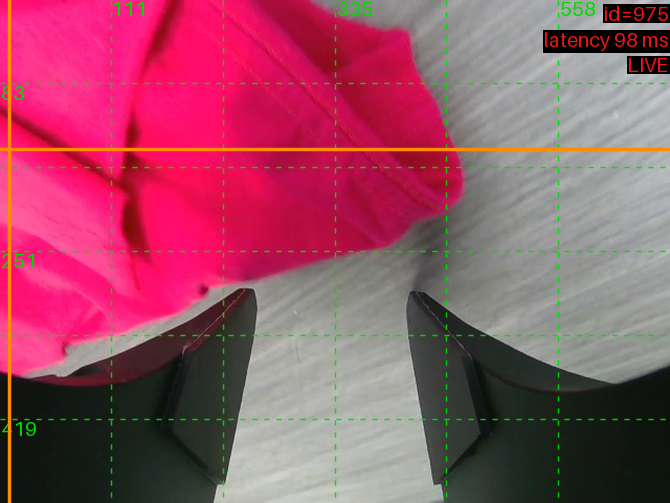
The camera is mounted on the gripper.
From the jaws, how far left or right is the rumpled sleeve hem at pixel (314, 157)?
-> 0.4 centimeters left.
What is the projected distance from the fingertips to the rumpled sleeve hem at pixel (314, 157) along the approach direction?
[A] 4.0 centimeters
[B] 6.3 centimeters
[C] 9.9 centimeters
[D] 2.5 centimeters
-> [D]
